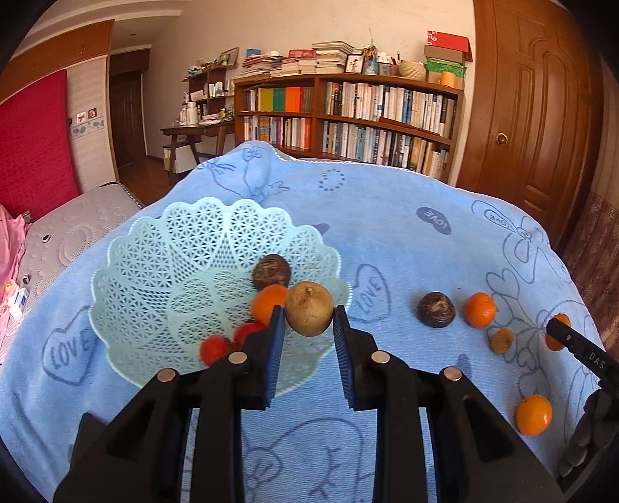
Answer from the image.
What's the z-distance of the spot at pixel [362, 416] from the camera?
roughly 142 millimetres

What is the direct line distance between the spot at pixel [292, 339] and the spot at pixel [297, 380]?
roughly 51 millimetres

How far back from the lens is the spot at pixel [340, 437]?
roughly 128 millimetres

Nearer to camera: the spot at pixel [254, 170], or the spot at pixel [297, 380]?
the spot at pixel [297, 380]

